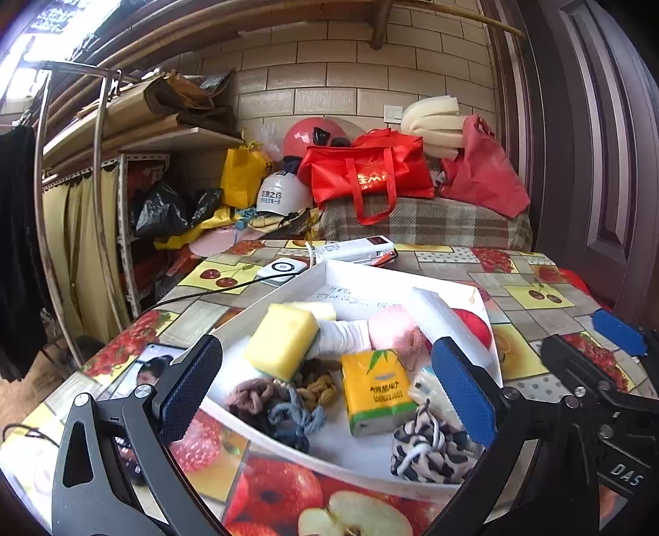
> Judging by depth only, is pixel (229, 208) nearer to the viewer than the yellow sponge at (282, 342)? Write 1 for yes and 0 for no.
0
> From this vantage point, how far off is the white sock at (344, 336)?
22.6 centimetres
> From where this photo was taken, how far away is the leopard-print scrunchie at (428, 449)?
10.9 centimetres
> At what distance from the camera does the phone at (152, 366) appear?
19.5 centimetres
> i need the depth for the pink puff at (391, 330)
22.5 centimetres
